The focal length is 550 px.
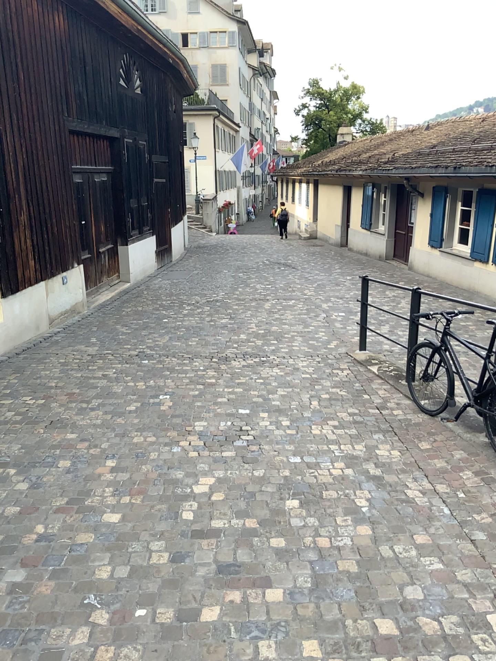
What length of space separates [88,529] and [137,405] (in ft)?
6.44

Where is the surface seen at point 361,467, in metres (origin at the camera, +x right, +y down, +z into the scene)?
(0.78, 0.98, 3.73)

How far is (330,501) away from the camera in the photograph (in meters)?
3.29

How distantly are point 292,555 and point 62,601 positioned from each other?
1.09 m

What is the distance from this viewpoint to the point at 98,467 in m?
3.72

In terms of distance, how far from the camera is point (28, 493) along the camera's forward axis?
3.38 meters

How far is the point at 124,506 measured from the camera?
10.6ft

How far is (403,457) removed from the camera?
12.7ft

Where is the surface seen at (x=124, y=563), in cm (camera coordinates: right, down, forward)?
(-60, 117, 269)

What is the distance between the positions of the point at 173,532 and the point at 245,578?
56 centimetres

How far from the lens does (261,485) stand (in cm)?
348

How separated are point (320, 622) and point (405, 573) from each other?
55cm

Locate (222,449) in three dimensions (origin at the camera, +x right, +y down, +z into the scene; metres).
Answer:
(-0.18, 0.92, 4.02)

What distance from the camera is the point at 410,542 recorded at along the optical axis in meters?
2.85

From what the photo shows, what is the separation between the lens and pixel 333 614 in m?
2.32

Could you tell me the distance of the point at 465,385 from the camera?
15.2ft
